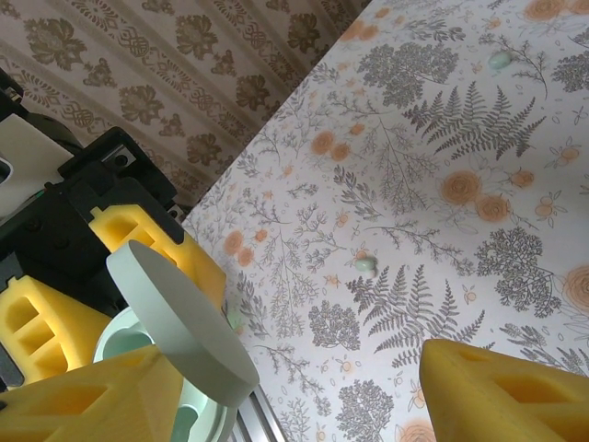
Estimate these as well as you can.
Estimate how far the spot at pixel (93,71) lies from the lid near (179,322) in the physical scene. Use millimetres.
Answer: 581 millimetres.
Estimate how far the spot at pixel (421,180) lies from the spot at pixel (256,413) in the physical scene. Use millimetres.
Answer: 330 millimetres.
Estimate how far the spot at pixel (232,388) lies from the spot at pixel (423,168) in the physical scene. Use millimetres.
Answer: 380 millimetres.
